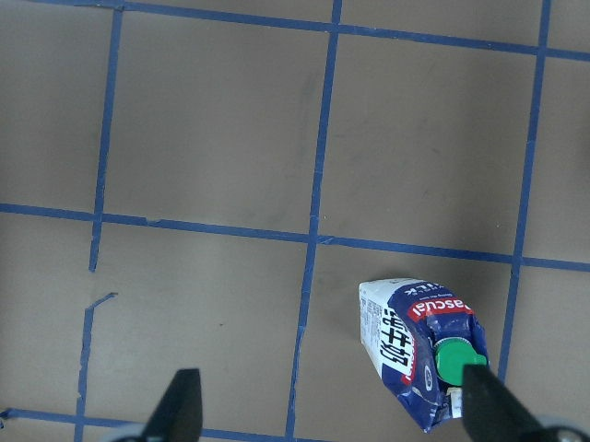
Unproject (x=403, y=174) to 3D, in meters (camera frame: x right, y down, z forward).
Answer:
(0.122, -0.054, 0.493)

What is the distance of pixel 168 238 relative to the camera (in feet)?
1.621

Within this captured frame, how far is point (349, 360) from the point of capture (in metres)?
0.502

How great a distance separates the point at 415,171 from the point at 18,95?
1.514 feet

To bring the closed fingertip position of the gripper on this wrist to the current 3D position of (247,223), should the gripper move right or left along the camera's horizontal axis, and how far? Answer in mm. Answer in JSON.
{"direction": "left", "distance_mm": 69}

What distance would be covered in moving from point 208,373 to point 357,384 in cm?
17.4

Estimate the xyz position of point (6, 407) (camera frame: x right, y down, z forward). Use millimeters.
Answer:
(-342, 220, 501)

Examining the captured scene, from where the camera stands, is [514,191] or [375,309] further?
[514,191]

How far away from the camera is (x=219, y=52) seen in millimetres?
486

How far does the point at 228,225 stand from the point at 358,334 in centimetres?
19.8

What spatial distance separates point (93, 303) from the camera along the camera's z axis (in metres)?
0.497

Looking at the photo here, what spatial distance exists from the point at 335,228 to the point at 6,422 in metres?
0.450

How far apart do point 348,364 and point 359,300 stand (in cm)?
7.8

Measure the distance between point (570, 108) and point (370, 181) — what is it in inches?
9.67

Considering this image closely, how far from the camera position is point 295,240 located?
49.5cm

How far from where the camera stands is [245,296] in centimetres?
49.7

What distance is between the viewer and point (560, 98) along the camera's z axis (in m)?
0.491

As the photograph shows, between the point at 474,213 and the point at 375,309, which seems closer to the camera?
the point at 375,309

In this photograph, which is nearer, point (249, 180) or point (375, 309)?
point (375, 309)

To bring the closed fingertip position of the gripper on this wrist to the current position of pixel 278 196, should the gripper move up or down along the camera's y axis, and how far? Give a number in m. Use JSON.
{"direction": "up", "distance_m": 0.086}

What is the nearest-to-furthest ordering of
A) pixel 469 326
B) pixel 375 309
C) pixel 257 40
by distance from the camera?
pixel 469 326, pixel 375 309, pixel 257 40

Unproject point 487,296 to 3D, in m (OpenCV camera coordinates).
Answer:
(0.222, 0.088, 0.500)

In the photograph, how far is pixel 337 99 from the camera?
1.603 feet

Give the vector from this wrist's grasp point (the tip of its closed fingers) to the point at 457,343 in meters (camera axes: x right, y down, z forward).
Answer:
(0.105, 0.031, 0.151)

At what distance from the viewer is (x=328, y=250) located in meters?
0.496

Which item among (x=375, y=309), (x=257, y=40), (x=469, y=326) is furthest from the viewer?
(x=257, y=40)

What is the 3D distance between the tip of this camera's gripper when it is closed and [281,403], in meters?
0.378
